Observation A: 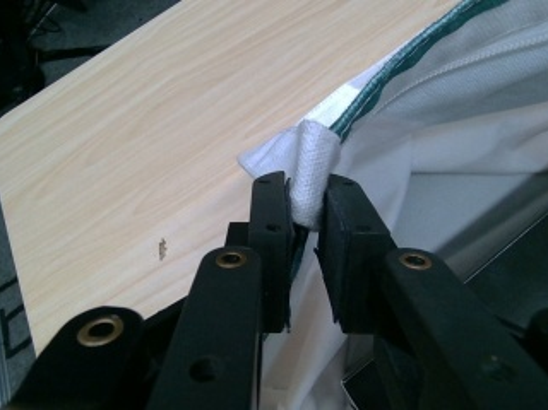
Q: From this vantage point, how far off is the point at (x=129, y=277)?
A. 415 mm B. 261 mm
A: B.
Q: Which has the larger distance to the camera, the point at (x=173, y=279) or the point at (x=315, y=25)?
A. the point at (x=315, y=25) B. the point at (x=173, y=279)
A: A.
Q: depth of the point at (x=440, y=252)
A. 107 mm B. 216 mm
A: B.
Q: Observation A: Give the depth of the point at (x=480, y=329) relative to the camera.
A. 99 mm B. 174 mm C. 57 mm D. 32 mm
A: C.
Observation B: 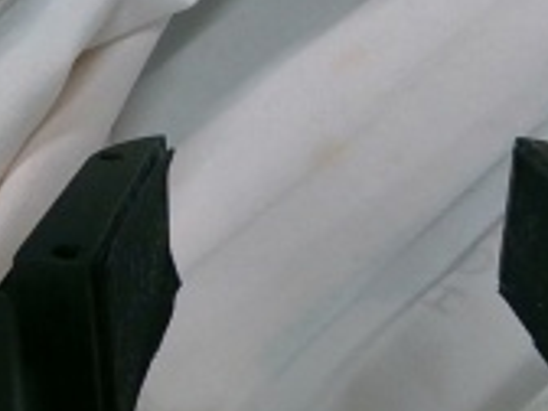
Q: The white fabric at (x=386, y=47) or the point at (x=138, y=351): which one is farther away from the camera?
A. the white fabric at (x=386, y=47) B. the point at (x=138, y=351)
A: A.
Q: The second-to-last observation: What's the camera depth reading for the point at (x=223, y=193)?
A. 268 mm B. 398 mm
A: A.
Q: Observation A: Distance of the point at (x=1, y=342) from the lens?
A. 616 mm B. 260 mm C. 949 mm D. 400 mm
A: C.
